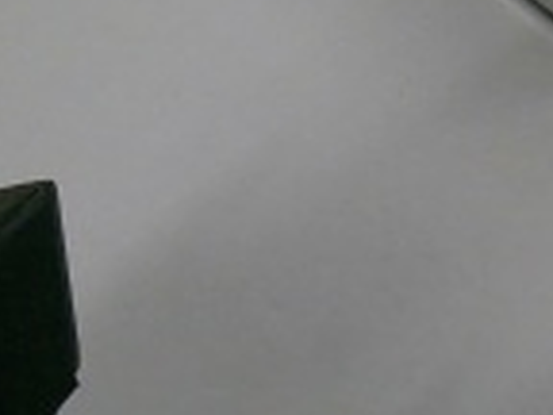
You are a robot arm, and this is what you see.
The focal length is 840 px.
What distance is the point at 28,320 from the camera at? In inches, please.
about 3.4 inches
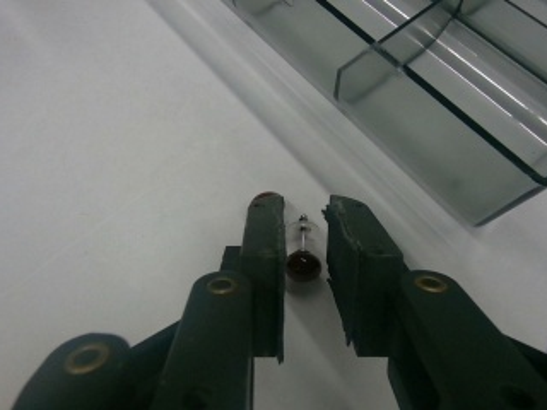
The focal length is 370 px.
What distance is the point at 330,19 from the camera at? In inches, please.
about 3.9 inches
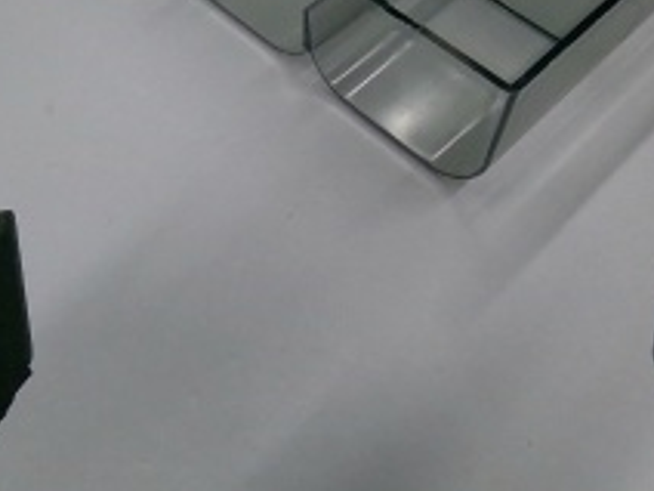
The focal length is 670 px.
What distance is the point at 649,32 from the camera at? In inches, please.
about 8.0 inches
